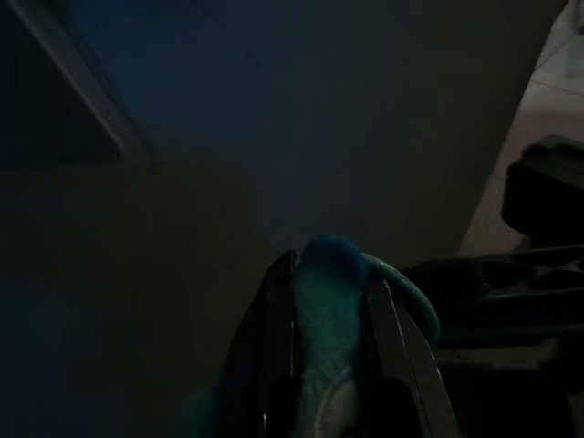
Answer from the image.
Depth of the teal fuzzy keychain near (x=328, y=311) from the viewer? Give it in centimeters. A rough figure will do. 8 centimeters
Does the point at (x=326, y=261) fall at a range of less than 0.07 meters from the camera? no
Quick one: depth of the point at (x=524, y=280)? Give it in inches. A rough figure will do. 4 inches
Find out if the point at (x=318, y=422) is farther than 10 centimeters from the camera no
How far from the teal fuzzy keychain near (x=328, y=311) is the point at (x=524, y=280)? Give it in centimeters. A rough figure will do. 5 centimeters
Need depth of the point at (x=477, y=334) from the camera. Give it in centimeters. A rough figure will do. 9 centimeters
